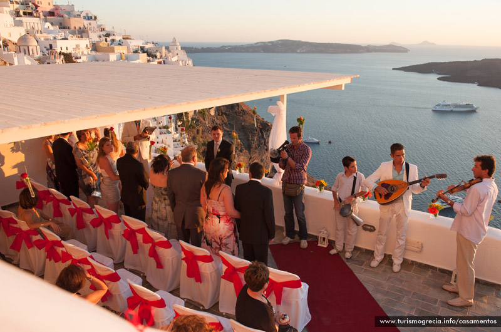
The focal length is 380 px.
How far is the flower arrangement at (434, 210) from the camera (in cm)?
539.5
